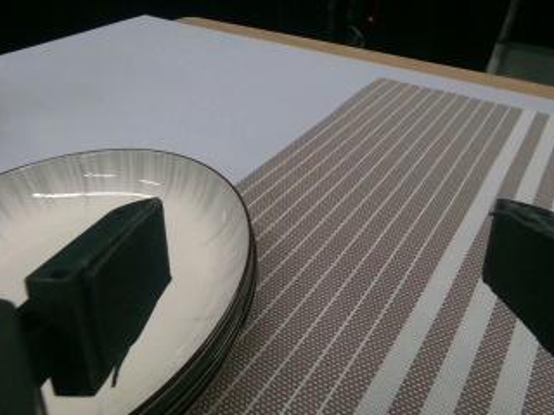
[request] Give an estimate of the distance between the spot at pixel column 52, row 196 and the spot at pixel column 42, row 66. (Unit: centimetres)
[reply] Around 34.4 cm.
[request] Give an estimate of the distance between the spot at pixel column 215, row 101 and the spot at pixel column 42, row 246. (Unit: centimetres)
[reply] Around 22.9 cm.
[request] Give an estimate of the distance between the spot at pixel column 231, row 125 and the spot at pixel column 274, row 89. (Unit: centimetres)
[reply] Around 8.8 cm.
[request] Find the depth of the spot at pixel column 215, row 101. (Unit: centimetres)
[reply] Around 39.6 cm.
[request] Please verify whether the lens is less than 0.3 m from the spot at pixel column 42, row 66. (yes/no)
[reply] No.
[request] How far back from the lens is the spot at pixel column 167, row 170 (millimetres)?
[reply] Around 232 mm.
